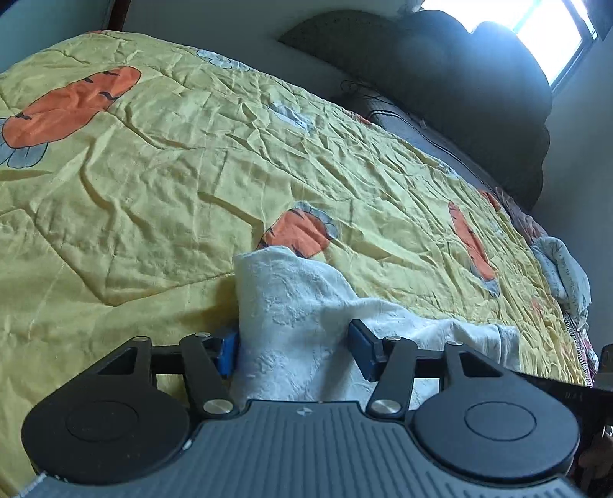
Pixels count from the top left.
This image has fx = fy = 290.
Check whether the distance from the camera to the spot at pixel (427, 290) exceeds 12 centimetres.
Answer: yes
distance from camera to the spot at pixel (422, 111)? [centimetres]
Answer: From where the picture was taken, the spot at pixel (422, 111) is about 117.5 centimetres away.
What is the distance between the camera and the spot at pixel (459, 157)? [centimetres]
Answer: From where the picture was taken, the spot at pixel (459, 157) is about 125.6 centimetres away.
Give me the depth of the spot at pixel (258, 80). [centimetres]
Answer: From the lens, the spot at pixel (258, 80) is about 41.2 centimetres away.
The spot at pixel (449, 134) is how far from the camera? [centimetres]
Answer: Seen from the camera, the spot at pixel (449, 134) lies at a depth of 126.4 centimetres.
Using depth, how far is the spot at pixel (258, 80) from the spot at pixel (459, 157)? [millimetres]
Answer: A string stretched from the spot at pixel (258, 80) to the spot at pixel (459, 157) would measure 1243 millimetres.
